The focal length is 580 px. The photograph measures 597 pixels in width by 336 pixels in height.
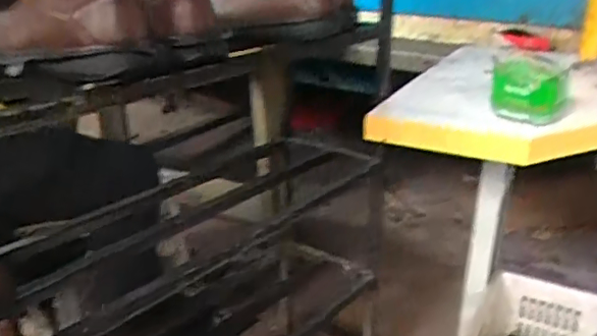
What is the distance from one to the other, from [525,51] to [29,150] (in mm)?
990

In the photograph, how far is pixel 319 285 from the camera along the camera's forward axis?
1.321 metres

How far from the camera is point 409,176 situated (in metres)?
2.465

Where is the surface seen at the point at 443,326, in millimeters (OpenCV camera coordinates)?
(406, 443, 1609)

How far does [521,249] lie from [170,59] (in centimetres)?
169.0

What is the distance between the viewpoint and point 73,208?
1166 millimetres

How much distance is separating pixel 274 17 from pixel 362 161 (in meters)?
0.322

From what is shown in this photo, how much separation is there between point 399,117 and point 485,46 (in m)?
0.479

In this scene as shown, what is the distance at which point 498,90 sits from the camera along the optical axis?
2.566 feet

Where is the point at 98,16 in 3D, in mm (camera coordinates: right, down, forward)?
(-216, -163, 620)

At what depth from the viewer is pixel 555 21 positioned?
4.222 feet

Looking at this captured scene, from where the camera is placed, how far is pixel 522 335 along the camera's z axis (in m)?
1.257

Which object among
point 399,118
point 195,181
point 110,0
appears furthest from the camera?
point 195,181

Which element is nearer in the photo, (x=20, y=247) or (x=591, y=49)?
(x=20, y=247)

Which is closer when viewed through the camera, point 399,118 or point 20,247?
point 20,247

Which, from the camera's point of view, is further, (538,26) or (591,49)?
(538,26)

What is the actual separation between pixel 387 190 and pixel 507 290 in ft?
3.554

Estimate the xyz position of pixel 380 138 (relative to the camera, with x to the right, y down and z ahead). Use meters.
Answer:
(0.118, -0.042, 0.826)

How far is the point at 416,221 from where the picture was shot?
2204 millimetres

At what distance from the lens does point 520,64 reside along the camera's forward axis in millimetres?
810

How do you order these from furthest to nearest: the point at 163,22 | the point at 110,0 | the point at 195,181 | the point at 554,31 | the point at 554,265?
the point at 554,265 → the point at 554,31 → the point at 195,181 → the point at 163,22 → the point at 110,0

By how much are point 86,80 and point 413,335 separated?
4.082 feet

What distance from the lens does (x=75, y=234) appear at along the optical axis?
2.819ft
